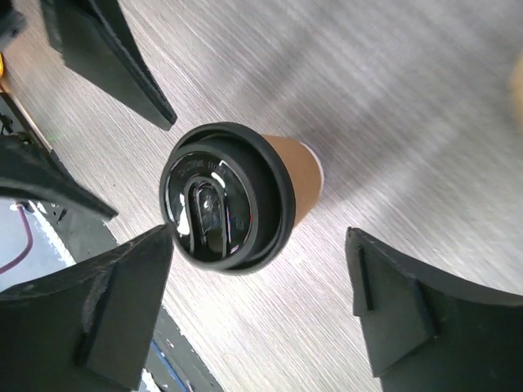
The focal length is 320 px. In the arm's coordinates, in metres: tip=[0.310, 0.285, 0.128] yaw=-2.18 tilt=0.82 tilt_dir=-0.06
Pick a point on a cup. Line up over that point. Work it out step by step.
Cup: pixel (239, 187)
Going straight down, the gripper lands at: (272, 226)
Gap right in the image ≈ -0.015 m
Gap up in the image ≈ 0.019 m
Image right, in the arm's axes = (cos(yaw), sin(yaw)) = (cos(-2.18), sin(-2.18)) = (-0.572, -0.820)
Image up, in the arm's axes = (-sin(yaw), cos(yaw)) = (0.820, -0.572)
Move = gap right · image right + gap up · image up = -0.015 · (-0.572, -0.820) + 0.019 · (0.820, -0.572) = (0.024, 0.001) m
Target = tip + move = (0.310, 0.285) + (0.024, 0.001) = (0.334, 0.286) m
Length of the move = √(0.024² + 0.001²) = 0.024 m
Already lined up (within 0.02 m)? 0.024 ≥ 0.02, so no
